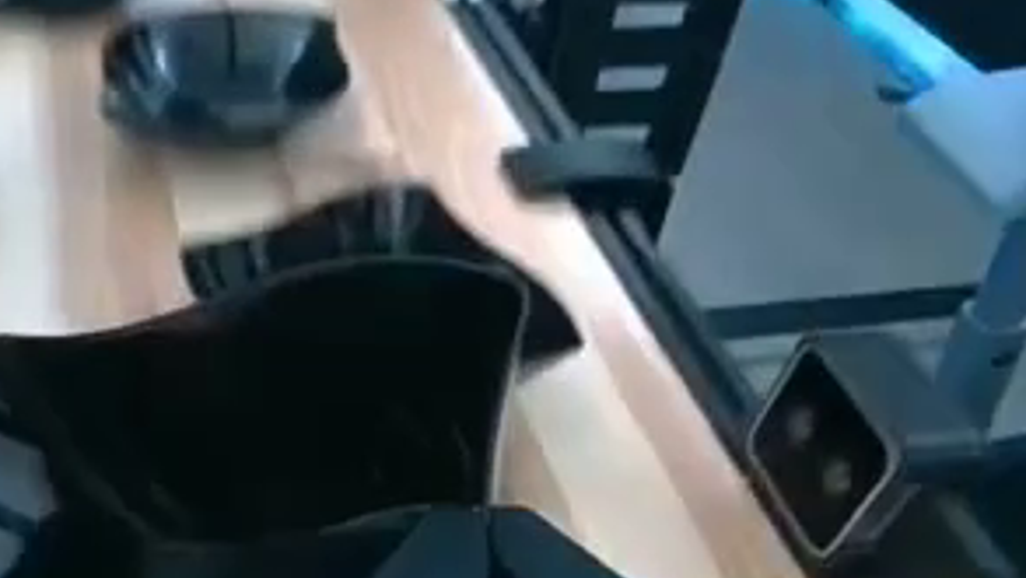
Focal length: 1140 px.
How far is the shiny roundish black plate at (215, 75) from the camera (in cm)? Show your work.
Real size: about 8.7 cm
Opposite edges: (106, 77), (348, 77)
Apparent size = 348 - 106 = 242 px
Distance from the camera = focal length * real size / apparent size = 1140 * 8.7 / 242 = 41.0 cm
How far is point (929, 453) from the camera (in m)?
0.262
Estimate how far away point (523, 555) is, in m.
0.093
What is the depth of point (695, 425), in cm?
33.7
